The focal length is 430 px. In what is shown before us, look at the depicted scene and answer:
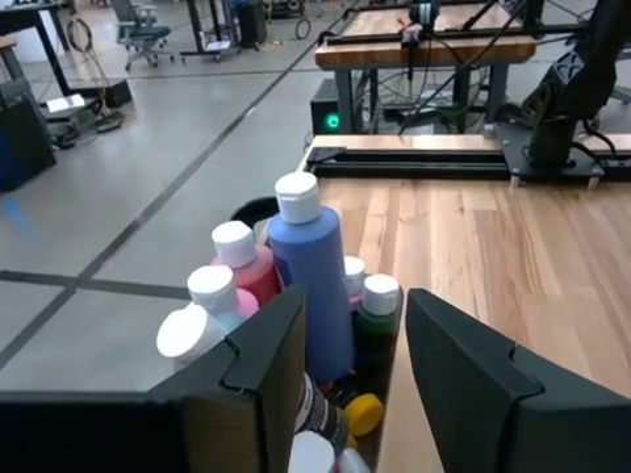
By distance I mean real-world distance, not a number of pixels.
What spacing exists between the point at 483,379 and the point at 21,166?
3659mm

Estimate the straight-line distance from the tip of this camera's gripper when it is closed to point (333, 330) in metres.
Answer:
0.214

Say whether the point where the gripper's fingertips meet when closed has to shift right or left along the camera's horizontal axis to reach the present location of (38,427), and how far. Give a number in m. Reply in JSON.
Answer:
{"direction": "left", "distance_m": 0.034}

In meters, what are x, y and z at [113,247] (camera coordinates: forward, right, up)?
(2.207, -1.047, -0.058)

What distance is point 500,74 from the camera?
1.543 m

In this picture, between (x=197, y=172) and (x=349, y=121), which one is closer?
(x=349, y=121)

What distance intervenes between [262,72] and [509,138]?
15.296ft

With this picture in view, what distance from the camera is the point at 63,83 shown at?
3.998 m

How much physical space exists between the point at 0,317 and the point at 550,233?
7.012 ft

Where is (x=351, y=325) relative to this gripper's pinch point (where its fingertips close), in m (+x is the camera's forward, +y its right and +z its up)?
(0.225, 0.018, -0.050)

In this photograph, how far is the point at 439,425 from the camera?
83 mm

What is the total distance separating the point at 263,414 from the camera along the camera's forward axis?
62 mm

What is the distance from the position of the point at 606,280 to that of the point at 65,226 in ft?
8.711

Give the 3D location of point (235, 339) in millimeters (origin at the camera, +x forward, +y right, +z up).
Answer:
(76, -14, -18)

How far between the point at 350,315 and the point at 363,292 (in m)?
0.021

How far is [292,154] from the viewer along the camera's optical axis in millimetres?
2961

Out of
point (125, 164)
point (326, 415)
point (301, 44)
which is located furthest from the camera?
point (301, 44)

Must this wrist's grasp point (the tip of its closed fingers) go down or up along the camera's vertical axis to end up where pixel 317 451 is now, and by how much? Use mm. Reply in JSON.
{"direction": "down", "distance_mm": 96}

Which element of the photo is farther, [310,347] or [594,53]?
[594,53]

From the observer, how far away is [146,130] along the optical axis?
366.7 cm

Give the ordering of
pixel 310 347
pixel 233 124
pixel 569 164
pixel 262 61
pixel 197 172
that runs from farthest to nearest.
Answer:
1. pixel 262 61
2. pixel 233 124
3. pixel 197 172
4. pixel 569 164
5. pixel 310 347

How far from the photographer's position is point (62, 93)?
402.1cm

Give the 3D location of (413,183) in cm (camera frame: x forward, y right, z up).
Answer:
(68.1, 15.7, 8.5)

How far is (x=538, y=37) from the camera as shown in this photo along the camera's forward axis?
4.940 ft

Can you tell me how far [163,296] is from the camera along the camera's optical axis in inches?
72.87

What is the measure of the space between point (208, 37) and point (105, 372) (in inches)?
217.59

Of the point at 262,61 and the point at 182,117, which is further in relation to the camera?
the point at 262,61
